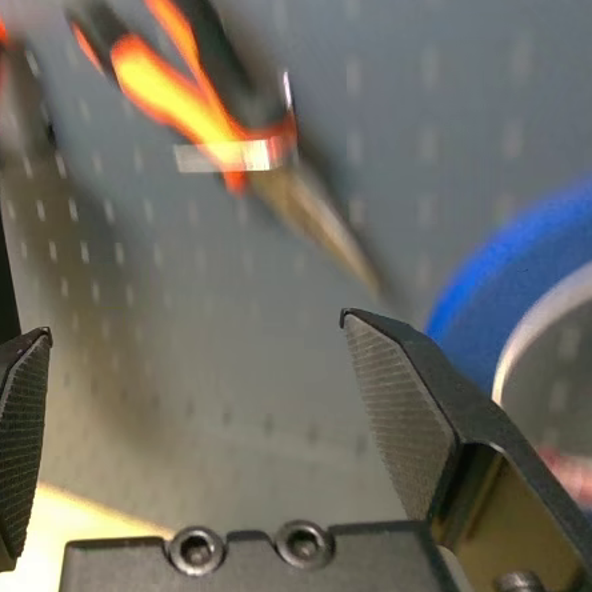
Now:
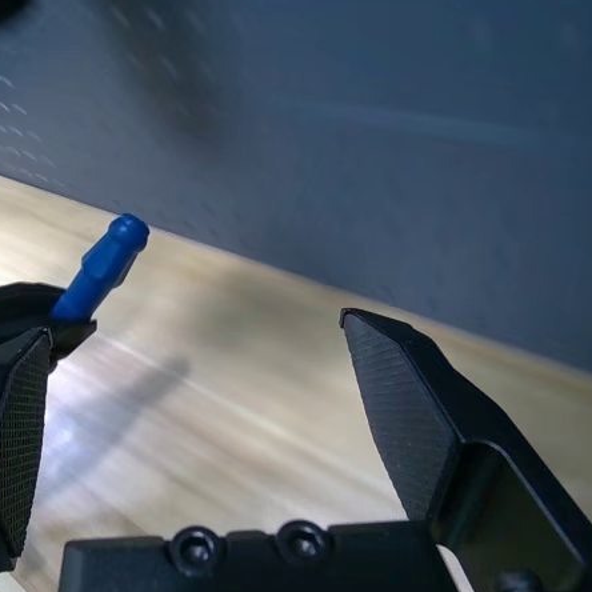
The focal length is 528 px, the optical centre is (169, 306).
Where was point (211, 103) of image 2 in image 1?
[145, 415]
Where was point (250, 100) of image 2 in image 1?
[179, 418]
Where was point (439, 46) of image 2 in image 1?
[321, 403]
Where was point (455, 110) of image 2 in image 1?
[340, 444]
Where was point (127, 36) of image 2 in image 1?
[75, 360]
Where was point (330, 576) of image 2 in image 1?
on the gripper
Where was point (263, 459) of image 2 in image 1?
out of view
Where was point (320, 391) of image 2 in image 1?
out of view
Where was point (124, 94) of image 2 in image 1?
[68, 398]
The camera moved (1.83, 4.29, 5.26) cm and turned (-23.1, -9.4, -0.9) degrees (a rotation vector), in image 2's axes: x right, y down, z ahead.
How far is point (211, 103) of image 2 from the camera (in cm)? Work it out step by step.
Match in image 1: (145, 415)
Lens distortion: small
With the camera's turn undone = (145, 415) rotated by (23.1, 9.4, 0.9) degrees = (233, 199)
Shift in y = 199 − 103 = 96 px
Pixels from centre = 199 − 306 = -107 px
Depth = (focal length × move down − pixels from centre × move ahead) / shift = (528 × 4.29 − (-107) × 5.26) / 96 = (2265.12 − (-562.82)) / 96 = 2827.94 / 96 = 29.5 cm
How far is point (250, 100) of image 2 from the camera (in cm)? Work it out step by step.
Match in image 1: (179, 418)
Lens distortion: small
With the camera's turn undone = (179, 418) rotated by (23.1, 9.4, 0.9) degrees = (268, 203)
Shift in y = 203 − 100 = 103 px
Pixels from centre = 203 − 306 = -103 px
Depth = (focal length × move down − pixels from centre × move ahead) / shift = (528 × 4.29 − (-103) × 5.26) / 103 = (2265.12 − (-541.78)) / 103 = 2806.9 / 103 = 27.3 cm
